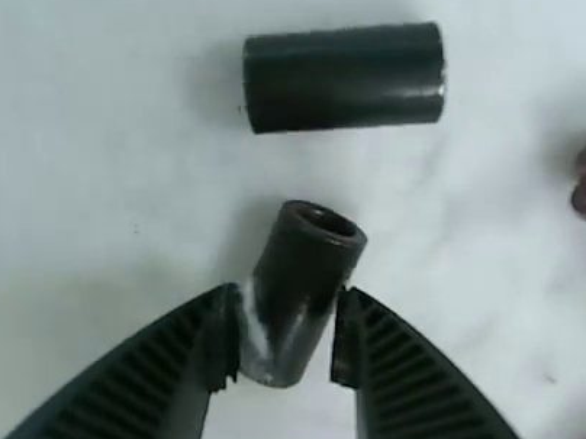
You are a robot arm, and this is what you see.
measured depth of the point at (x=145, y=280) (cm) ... 15.5
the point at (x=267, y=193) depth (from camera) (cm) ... 14.7
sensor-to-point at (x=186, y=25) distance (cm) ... 13.6
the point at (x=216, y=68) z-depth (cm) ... 13.8
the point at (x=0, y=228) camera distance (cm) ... 15.1
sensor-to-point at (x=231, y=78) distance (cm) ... 13.9
